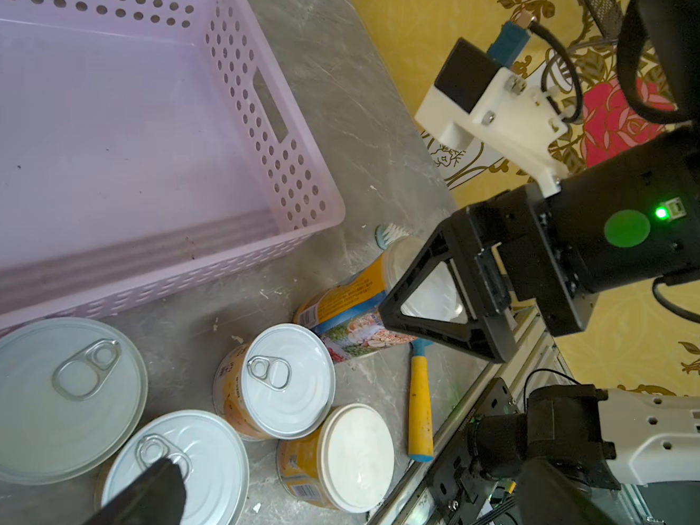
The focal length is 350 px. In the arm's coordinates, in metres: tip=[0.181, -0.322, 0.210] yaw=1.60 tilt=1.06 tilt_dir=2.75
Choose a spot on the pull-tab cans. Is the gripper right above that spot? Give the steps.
Pull-tab cans: at (280, 381)
Spot straight below the gripper: (194, 472)
Error right in the picture ≈ 0.050 m
Error up in the picture ≈ 0.054 m
Picture right, in the arm's axes = (cos(yaw), sin(yaw)) = (cos(1.60), sin(1.60)) = (-0.029, 1.000)
Picture up, in the arm's axes = (-sin(yaw), cos(yaw)) = (-1.000, -0.029)
Move = error right × picture right + error up × picture up = 0.050 × (-0.029, 1.000) + 0.054 × (-1.000, -0.029) = (-0.055, 0.048) m
New position = tip + move = (0.181, -0.322) + (-0.055, 0.048) = (0.126, -0.274) m
Distance to move = √((-0.055)² + 0.048²) = 0.073 m
Lined up (within 0.02 m)? 0.073 ≥ 0.02, so no
